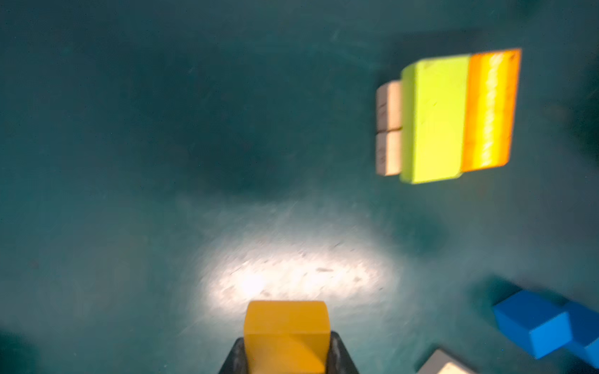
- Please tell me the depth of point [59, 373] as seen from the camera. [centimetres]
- Roughly 15.4 centimetres
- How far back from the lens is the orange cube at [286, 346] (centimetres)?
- Roughly 7.8 centimetres
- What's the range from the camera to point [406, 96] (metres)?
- Roughly 0.143 metres
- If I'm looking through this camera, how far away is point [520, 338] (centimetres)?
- Roughly 18.9 centimetres
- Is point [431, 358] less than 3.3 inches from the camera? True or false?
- False
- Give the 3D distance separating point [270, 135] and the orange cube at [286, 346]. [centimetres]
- Roughly 11.2 centimetres
